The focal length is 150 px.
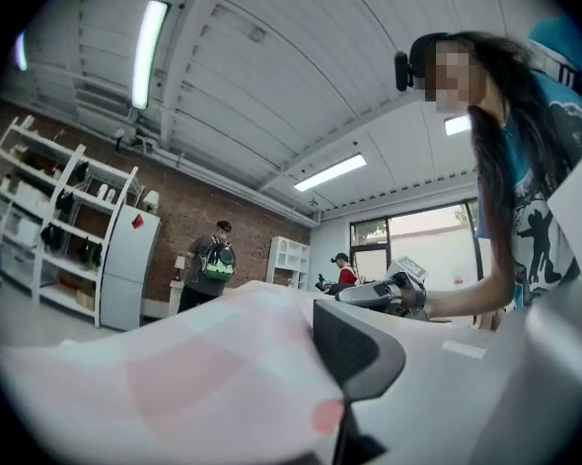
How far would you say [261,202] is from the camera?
2.93 meters

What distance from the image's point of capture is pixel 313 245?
388.0cm

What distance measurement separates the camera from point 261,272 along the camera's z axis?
299.2cm

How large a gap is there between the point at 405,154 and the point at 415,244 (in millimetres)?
1675

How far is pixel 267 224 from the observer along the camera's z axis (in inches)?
127.31

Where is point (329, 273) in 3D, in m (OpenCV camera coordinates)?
(0.895, 0.956, 3.291)

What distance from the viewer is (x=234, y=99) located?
1.29 metres

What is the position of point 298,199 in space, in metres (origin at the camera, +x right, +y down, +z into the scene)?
(0.166, -0.765, 3.360)

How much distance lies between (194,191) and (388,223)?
374.7 cm

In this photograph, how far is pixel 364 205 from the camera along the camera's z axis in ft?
9.47

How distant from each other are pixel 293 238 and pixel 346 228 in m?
1.32

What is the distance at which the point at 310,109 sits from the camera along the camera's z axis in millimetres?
1374

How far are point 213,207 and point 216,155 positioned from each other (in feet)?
3.00

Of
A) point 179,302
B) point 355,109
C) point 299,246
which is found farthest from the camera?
point 299,246

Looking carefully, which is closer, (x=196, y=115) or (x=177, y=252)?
(x=196, y=115)

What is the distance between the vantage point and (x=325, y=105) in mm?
1294

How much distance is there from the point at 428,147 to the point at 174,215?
12.713ft

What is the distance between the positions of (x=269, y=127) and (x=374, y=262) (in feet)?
10.02

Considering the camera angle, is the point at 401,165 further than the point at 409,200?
No

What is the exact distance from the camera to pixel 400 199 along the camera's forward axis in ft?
7.58

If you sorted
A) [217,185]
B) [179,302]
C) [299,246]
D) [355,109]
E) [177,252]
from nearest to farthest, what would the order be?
[355,109]
[179,302]
[177,252]
[217,185]
[299,246]

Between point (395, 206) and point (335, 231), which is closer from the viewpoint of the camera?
point (395, 206)

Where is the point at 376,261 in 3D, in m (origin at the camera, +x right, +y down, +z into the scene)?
(1.762, 0.614, 2.761)
